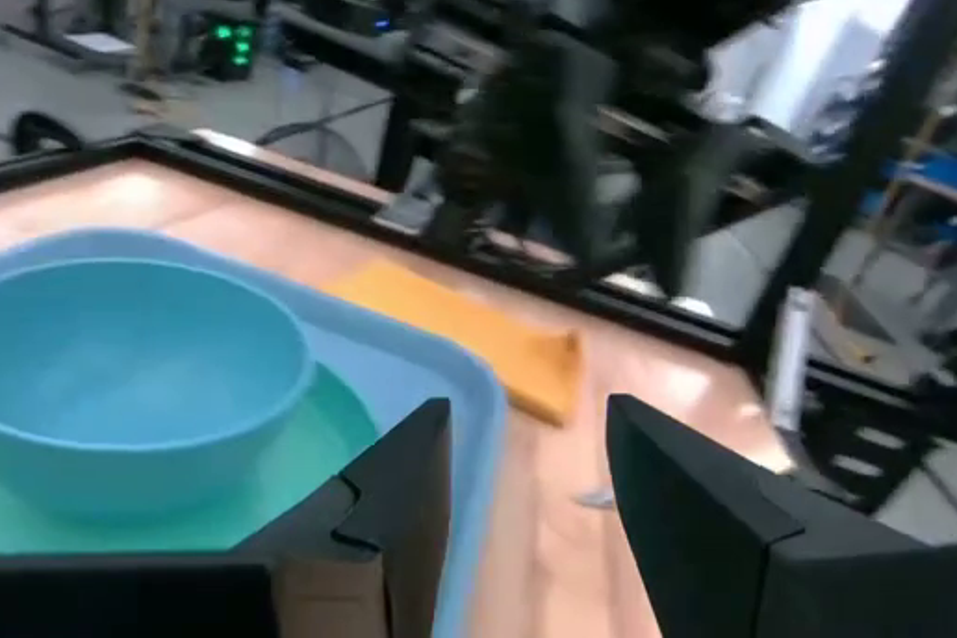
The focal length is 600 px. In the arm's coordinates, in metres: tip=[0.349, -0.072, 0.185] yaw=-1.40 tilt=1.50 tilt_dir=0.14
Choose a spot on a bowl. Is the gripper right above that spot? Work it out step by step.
Bowl: pixel (112, 371)
Where the gripper would land: below the picture
Error right in the picture ≈ -0.154 m
Error up in the picture ≈ 0.179 m
Picture right, in the arm's axes = (cos(yaw), sin(yaw)) = (cos(-1.40), sin(-1.40)) = (0.170, -0.985)
Picture up, in the arm's axes = (-sin(yaw), cos(yaw)) = (0.985, 0.170)
Move = error right · picture right + error up · picture up = -0.154 · (0.170, -0.985) + 0.179 · (0.985, 0.170) = (0.150, 0.182) m
Goal = tip + move = (0.349, -0.072) + (0.150, 0.182) = (0.499, 0.110) m
Distance to move = √(0.150² + 0.182²) = 0.236 m
Lined up (within 0.02 m)? 0.236 ≥ 0.02, so no
